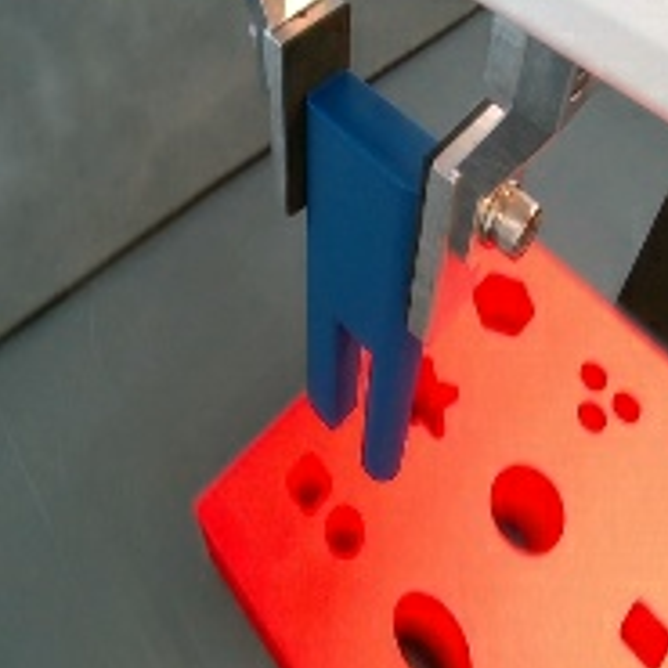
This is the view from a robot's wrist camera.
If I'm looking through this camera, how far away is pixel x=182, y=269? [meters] It's roughly 0.40 meters from the lens.
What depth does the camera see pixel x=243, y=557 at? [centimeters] Its depth is about 26 centimeters.
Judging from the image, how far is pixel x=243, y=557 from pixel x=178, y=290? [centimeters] Around 18 centimeters.
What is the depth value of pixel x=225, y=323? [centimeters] It's roughly 38 centimeters from the lens.
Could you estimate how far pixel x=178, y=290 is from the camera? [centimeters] Estimated at 39 centimeters.
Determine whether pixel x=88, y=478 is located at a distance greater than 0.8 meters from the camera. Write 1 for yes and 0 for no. 0
